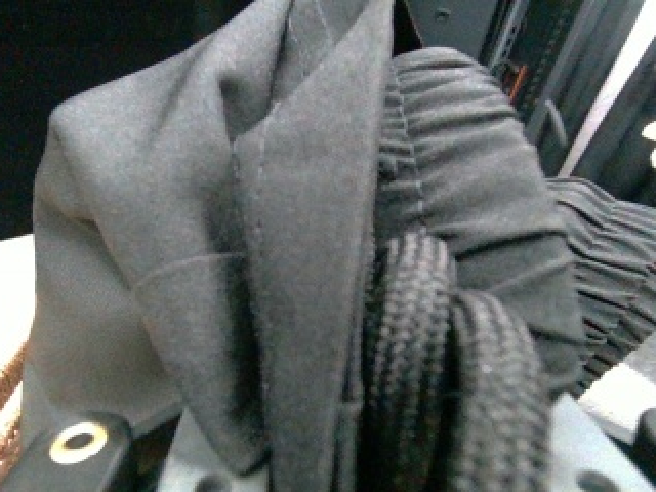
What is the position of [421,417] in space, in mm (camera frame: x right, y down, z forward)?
(13, 25, 65)

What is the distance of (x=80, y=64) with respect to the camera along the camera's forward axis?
2.546 ft

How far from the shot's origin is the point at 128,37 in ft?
2.658

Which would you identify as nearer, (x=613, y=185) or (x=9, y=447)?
(x=9, y=447)

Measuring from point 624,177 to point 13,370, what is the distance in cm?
203.4

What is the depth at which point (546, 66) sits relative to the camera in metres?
1.803

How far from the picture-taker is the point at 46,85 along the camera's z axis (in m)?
0.753

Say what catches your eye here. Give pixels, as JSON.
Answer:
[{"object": "cloth", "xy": [261, 236]}]

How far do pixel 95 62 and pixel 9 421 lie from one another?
0.698 meters

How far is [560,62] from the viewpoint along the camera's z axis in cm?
174.1

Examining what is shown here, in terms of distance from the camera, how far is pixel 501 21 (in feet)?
5.816

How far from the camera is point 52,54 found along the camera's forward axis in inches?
29.01

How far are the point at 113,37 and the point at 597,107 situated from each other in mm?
1720

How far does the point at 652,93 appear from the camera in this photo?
5.310ft

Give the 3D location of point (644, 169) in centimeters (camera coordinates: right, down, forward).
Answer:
(118.2, -28.8, 171.9)

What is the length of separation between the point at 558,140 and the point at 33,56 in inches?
70.87
